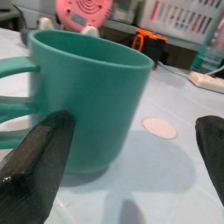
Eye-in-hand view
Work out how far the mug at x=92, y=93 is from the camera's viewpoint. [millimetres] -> 101
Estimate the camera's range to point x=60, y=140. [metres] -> 0.078
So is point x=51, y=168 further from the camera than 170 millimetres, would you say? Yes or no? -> no
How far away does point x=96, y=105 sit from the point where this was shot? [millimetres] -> 106
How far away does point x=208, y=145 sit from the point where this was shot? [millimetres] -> 89
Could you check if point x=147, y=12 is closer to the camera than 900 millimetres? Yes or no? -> yes
